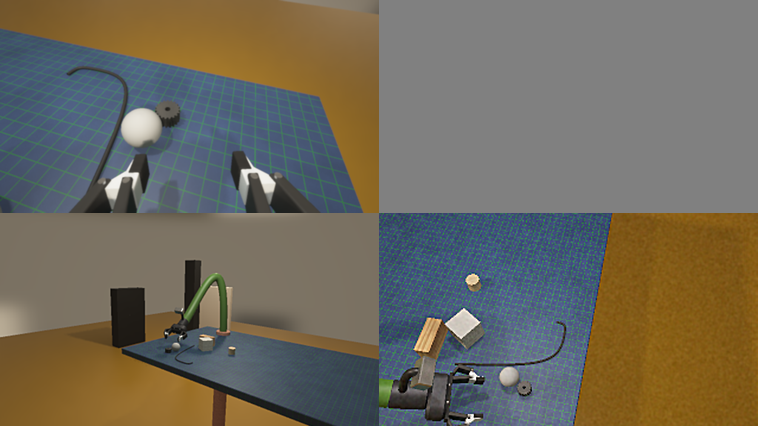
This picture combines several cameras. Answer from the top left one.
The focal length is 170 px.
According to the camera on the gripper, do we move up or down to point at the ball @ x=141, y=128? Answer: Up.
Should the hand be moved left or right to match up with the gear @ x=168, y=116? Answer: Left.
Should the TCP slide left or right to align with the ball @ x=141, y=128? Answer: Left.
